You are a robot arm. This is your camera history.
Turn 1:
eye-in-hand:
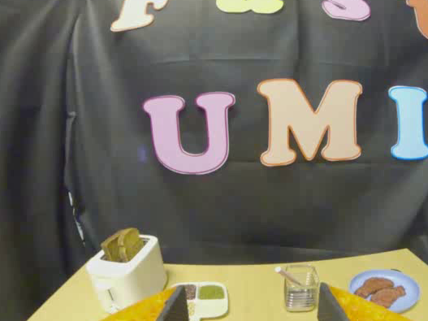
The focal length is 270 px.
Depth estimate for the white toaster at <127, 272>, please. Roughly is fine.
It's about 48 centimeters away.
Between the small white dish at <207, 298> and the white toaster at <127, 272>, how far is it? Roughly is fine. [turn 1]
Somewhere around 22 centimeters.
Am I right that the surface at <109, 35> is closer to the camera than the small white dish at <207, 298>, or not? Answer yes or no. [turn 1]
no
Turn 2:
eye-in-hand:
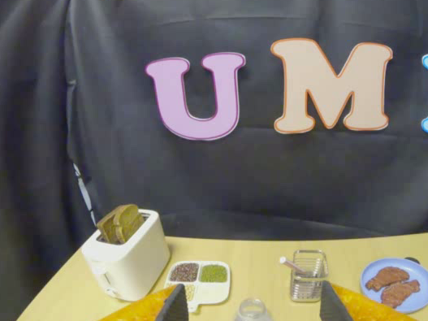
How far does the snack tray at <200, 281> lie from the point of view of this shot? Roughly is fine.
Close to 55 centimeters.
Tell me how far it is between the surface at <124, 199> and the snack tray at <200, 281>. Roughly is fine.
About 50 centimeters.
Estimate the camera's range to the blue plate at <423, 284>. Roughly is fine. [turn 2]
It's roughly 40 centimeters from the lens.
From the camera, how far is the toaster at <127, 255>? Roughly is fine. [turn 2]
Estimated at 48 centimeters.
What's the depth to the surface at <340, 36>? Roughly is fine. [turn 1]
72 centimeters.
